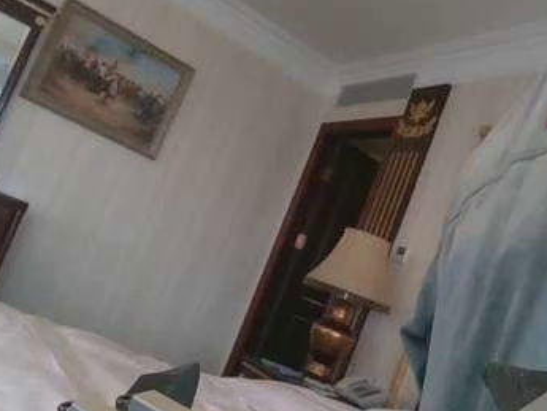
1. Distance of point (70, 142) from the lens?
Approximately 353.7 cm.
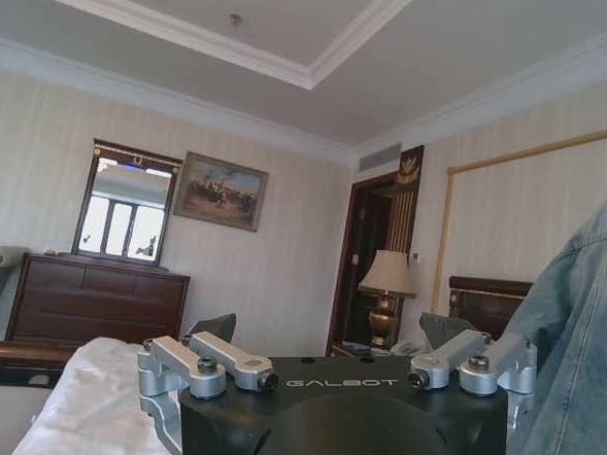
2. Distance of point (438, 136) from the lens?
Approximately 320.7 cm.
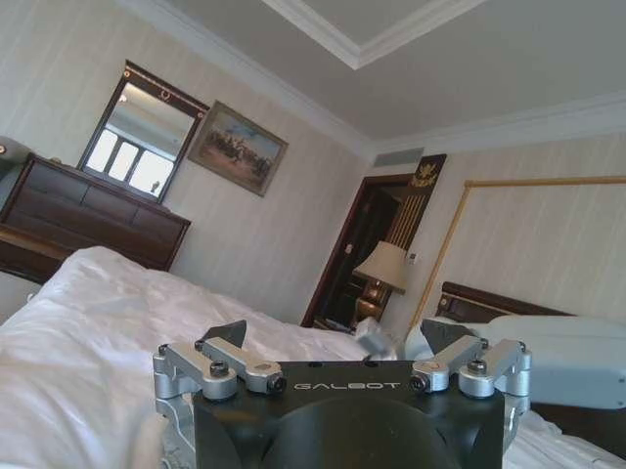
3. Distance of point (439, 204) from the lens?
Approximately 311.1 cm.
